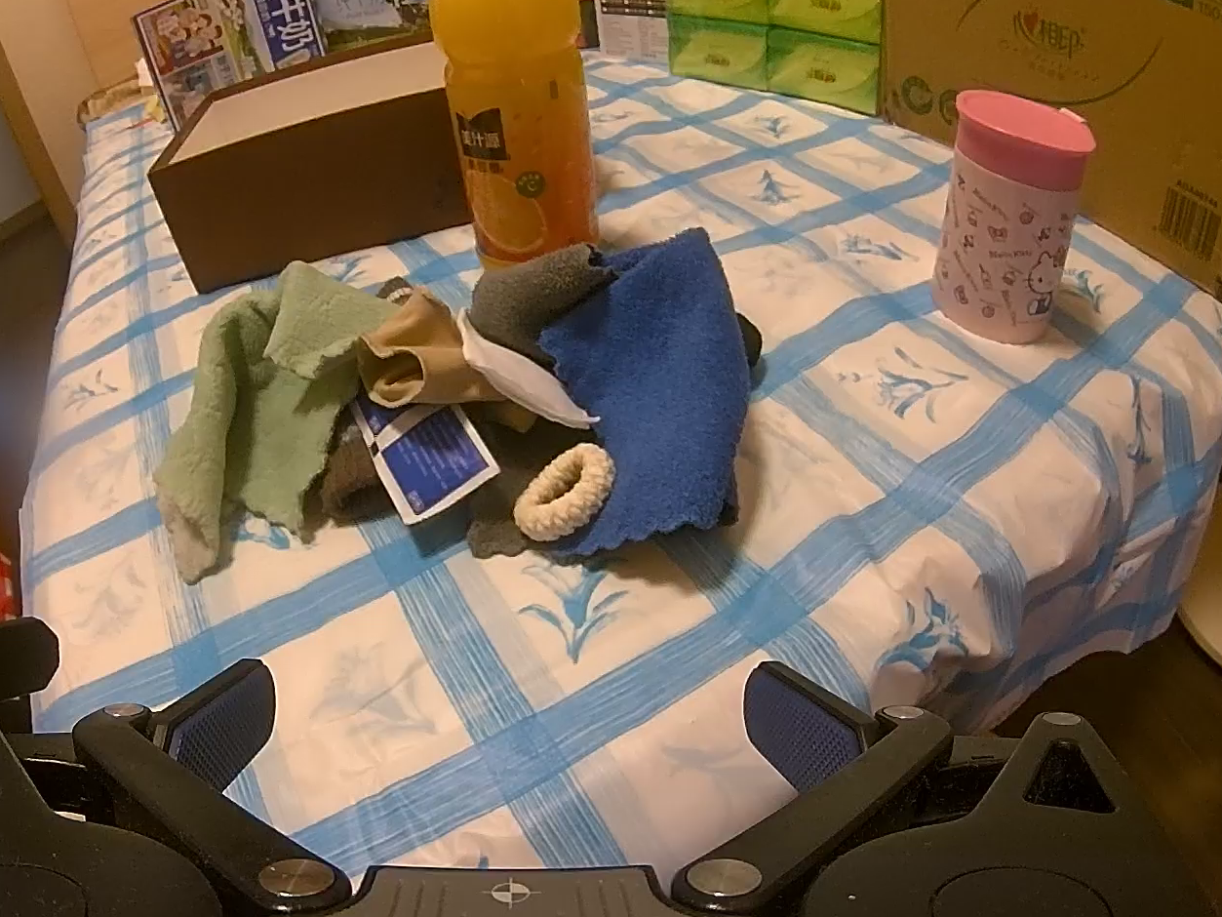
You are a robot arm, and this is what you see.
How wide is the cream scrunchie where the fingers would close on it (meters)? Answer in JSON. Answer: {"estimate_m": 0.049}
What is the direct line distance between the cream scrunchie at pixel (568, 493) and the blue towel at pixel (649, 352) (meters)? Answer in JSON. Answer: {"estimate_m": 0.075}
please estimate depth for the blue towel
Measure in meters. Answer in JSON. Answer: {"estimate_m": 0.330}
